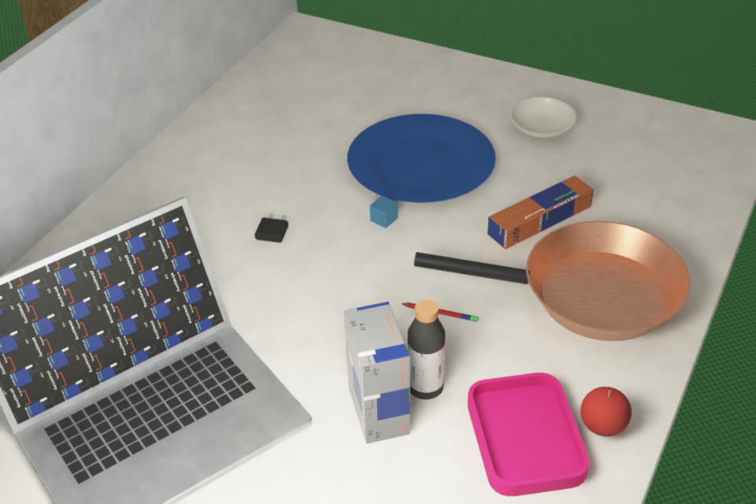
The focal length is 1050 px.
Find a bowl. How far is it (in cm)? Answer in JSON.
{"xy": [542, 116], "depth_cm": 192.8}
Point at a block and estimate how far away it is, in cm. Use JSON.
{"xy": [383, 212], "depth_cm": 168.9}
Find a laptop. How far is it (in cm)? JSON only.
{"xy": [134, 368], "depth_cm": 146.9}
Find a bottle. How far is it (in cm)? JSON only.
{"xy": [426, 351], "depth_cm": 137.4}
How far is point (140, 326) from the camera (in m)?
1.463
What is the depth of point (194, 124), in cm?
194.4
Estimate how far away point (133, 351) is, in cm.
146.4
